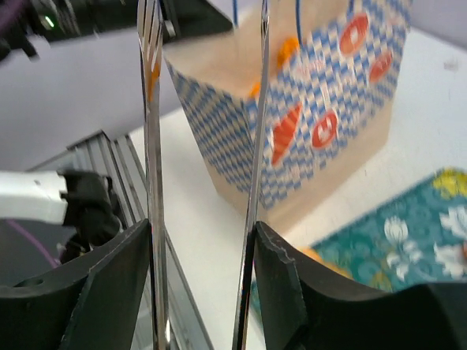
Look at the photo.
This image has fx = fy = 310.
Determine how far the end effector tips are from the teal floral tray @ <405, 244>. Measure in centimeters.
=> 39.3 centimeters
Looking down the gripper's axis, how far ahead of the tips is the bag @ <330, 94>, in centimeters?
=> 23.5 centimeters
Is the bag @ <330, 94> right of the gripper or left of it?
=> right
